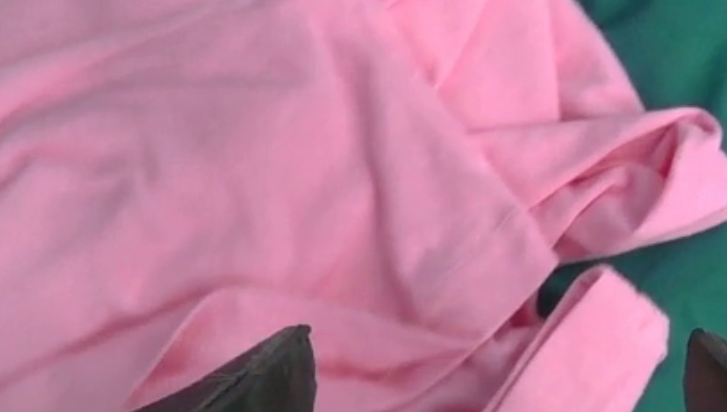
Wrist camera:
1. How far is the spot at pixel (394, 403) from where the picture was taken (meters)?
Around 0.205 meters.
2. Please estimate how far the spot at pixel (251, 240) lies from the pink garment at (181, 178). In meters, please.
About 0.024 meters, straight-line.
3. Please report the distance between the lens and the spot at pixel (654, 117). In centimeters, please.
22.8 centimeters.
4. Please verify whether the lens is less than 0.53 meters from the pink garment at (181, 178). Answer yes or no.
yes
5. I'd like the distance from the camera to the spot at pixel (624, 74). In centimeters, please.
Roughly 24.6 centimeters.
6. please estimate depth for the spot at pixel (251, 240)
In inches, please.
8.5 inches, roughly.
